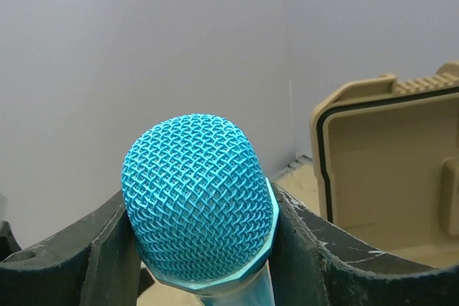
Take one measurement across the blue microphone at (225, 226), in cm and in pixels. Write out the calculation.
True size ≈ 4.3 cm
Edge pixels: (132, 227), (276, 226)
Size in the image = √((276 - 132)² + (227 - 226)²) = 144 px
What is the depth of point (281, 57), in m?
0.831
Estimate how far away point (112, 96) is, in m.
0.636
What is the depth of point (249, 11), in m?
0.739
